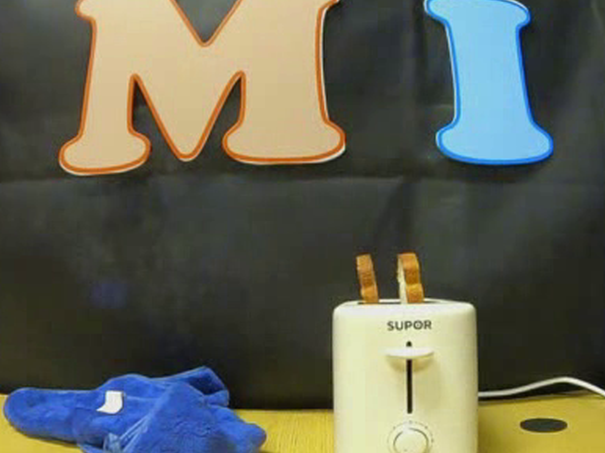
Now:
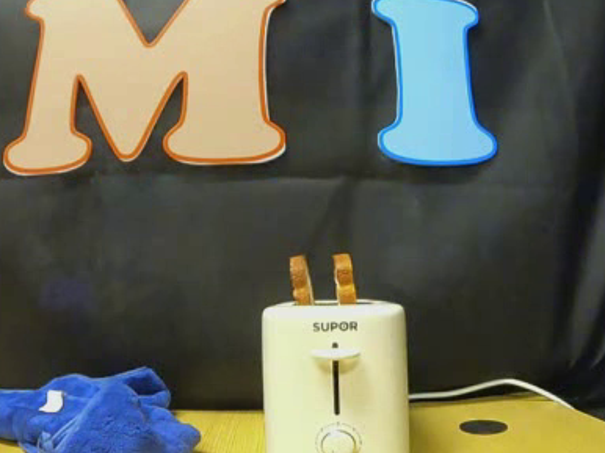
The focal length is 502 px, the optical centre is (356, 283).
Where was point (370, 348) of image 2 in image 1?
[443, 347]
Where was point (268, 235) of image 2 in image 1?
[330, 234]
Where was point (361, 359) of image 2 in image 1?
[434, 358]
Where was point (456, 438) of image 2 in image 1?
[518, 436]
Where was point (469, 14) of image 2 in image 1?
[520, 14]
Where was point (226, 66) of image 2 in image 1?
[283, 66]
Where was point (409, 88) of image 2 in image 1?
[465, 87]
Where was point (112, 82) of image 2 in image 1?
[168, 81]
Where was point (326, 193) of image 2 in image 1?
[386, 192]
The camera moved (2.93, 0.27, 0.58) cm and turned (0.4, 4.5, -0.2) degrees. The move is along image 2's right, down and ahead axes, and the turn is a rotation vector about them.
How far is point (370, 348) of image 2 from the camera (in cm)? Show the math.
Same point in image 1: (443, 347)
Lens distortion: too large to triangulate
Depth: about 42.1 cm
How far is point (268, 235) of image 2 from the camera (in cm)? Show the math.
Same point in image 1: (330, 234)
Lens distortion: too large to triangulate
Depth: about 64.4 cm
